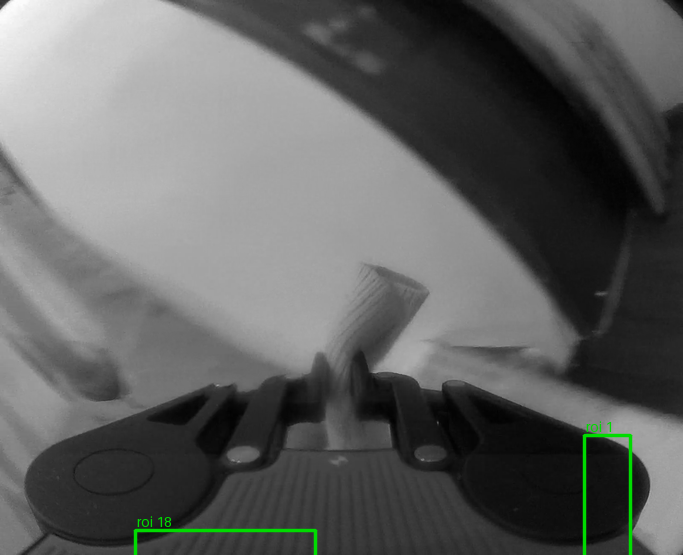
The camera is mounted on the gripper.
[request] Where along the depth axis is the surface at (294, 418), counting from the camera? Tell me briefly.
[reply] 84 millimeters from the camera.
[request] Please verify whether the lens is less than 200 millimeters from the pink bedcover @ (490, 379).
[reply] no
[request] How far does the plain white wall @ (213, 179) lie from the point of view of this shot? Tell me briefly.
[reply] 431 millimeters or so.
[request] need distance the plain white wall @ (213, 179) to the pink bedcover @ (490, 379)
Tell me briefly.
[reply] Best guess: 447 millimeters.
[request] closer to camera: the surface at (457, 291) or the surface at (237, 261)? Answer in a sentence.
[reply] That would be the surface at (237, 261).
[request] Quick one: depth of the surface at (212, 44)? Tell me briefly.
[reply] 413 millimeters from the camera.
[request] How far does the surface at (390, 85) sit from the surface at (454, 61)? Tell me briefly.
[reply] Roughly 182 millimeters in a straight line.
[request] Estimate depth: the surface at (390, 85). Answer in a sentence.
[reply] The surface at (390, 85) sits about 485 millimeters away.
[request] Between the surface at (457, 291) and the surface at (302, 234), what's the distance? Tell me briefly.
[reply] Best guess: 278 millimeters.
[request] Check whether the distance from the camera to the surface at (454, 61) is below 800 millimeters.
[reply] yes
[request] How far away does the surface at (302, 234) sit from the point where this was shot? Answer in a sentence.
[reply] It's about 464 millimeters away.
